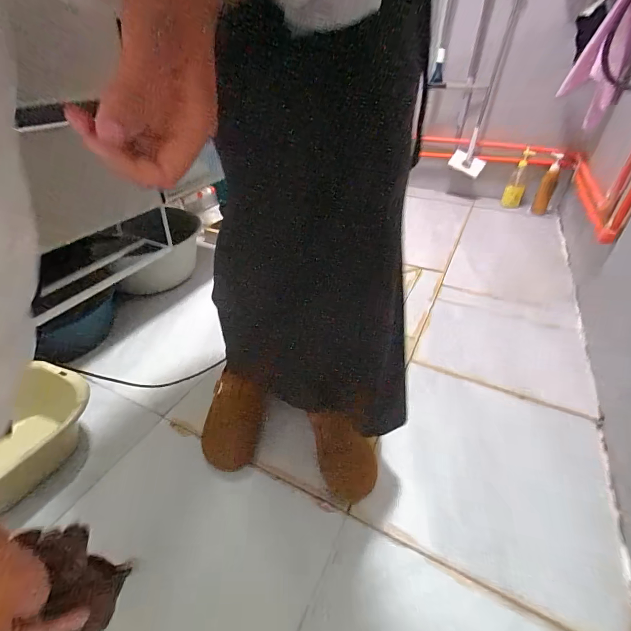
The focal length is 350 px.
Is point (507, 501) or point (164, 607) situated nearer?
point (164, 607)

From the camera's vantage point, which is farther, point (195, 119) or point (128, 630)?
point (128, 630)

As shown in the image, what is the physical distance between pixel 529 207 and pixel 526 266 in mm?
287

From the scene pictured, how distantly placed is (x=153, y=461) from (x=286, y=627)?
1.113ft

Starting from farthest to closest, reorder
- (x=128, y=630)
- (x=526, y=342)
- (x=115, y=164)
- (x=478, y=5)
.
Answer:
(x=478, y=5), (x=526, y=342), (x=128, y=630), (x=115, y=164)

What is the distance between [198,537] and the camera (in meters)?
0.549

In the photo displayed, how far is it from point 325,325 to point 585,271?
3.105ft

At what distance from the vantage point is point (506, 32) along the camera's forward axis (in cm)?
132.0

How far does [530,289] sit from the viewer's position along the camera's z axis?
1.319 metres

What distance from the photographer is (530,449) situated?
33.39 inches

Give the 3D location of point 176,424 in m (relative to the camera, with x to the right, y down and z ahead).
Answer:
(-0.273, 0.215, 0.683)

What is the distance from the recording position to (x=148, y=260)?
880mm

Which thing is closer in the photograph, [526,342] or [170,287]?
[170,287]

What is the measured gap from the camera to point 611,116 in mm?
1157

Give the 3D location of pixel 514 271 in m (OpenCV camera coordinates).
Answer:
(0.819, -0.180, 1.426)

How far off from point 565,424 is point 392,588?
23.73 inches

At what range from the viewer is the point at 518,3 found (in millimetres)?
1267

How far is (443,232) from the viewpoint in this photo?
5.452ft

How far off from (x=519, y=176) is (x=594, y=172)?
382 millimetres

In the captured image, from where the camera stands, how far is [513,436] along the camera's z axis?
0.917 metres

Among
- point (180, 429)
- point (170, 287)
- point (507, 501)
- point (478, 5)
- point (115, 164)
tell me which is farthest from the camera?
point (478, 5)

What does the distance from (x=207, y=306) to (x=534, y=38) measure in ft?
4.934

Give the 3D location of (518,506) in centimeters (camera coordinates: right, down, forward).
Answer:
(45.7, 43.0, 77.9)
